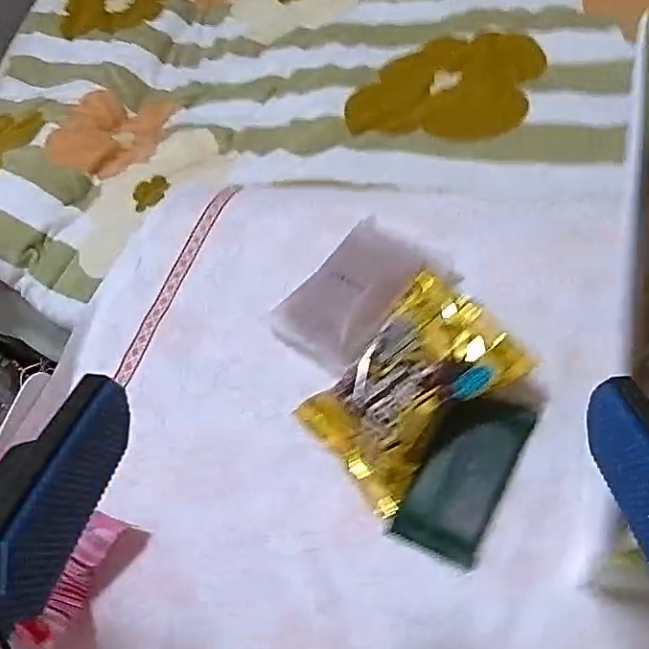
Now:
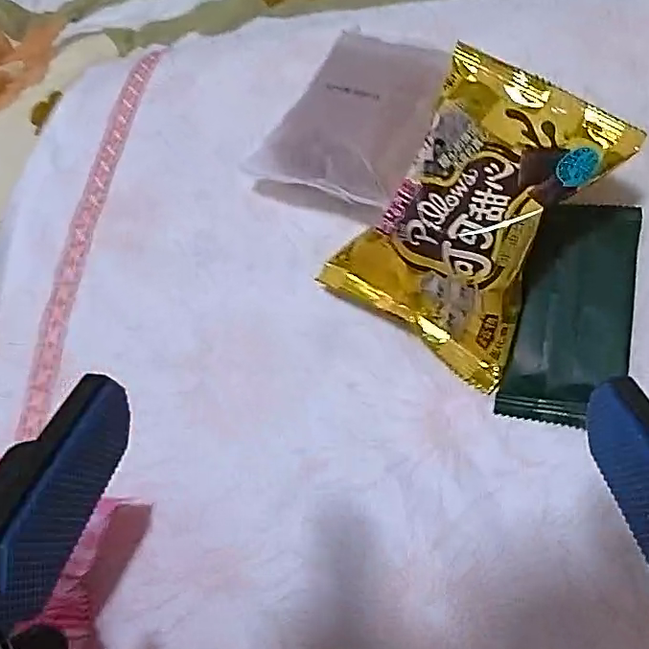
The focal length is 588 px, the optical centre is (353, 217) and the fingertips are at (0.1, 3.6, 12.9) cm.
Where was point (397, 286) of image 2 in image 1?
[340, 431]
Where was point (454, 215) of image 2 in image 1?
[377, 398]
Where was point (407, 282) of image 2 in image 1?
[347, 431]
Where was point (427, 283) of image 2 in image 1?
[356, 436]
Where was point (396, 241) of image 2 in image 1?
[341, 403]
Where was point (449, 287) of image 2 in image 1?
[368, 443]
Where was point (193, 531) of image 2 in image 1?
[165, 559]
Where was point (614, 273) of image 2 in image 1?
[500, 456]
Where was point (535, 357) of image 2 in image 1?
[422, 502]
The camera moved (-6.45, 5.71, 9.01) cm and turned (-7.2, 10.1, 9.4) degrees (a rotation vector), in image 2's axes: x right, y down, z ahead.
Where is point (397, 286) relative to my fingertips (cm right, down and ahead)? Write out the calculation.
Same point in image 1: (340, 431)
Lens distortion: small
Without the rotation = (340, 431) rotated by (7.2, -10.1, -9.4) degrees = (266, 361)
Parallax in x = 266 - 397 = -131 px
Pixels from centre = 266 - 353 = -87 px
Depth = (focal length * move right - pixels from centre * move ahead) / parallax = (588 * (-6.45) - (-87) * 9.01) / (-131) = (-3792.6 - (-783.87)) / (-131) = -3008.73 / (-131) = 23.0 cm
Right of the camera = (x - centre x) * depth / focal length = (397 - 353) * 23.0 / 588 = 1.7 cm
Down from the camera = (y - centre y) * depth / focal length = (286 - 217) * 23.0 / 588 = 2.7 cm
From the fingertips = (right, down, depth) - fingertips = (1.7, 2.7, 23.0) - (0.1, 3.6, 12.9) = (1.6, -0.9, 10.1) cm
Would closing now pinch that exact spot? no
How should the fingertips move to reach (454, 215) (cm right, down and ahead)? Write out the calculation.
Same point in image 1: (377, 398)
Lens distortion: small
Without the rotation = (377, 398) rotated by (7.2, -10.1, -9.4) degrees = (297, 323)
Parallax in x = 297 - 454 = -157 px
Pixels from centre = 297 - 353 = -56 px
Depth = (focal length * move right - pixels from centre * move ahead) / parallax = (588 * (-6.45) - (-56) * 9.01) / (-157) = (-3792.6 - (-504.56)) / (-157) = -3288.04 / (-157) = 20.9 cm
Right of the camera = (x - centre x) * depth / focal length = (454 - 353) * 20.9 / 588 = 3.6 cm
Down from the camera = (y - centre y) * depth / focal length = (215 - 217) * 20.9 / 588 = -0.1 cm
From the fingertips = (right, down, depth) - fingertips = (3.6, -0.1, 20.9) - (0.1, 3.6, 12.9) = (3.5, -3.7, 8.0) cm
Would closing now pinch that exact spot? no
